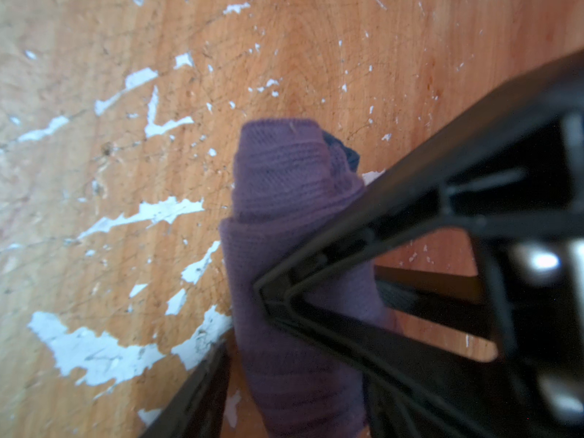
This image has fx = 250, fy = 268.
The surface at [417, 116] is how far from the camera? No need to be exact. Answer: About 155 millimeters
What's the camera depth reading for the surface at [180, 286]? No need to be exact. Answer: About 93 millimeters
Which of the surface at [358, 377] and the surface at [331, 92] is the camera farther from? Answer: The surface at [331, 92]
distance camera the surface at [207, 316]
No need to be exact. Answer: About 98 millimeters
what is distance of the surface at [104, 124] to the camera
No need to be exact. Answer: About 79 millimeters
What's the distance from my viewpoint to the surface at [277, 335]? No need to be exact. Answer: About 82 millimeters
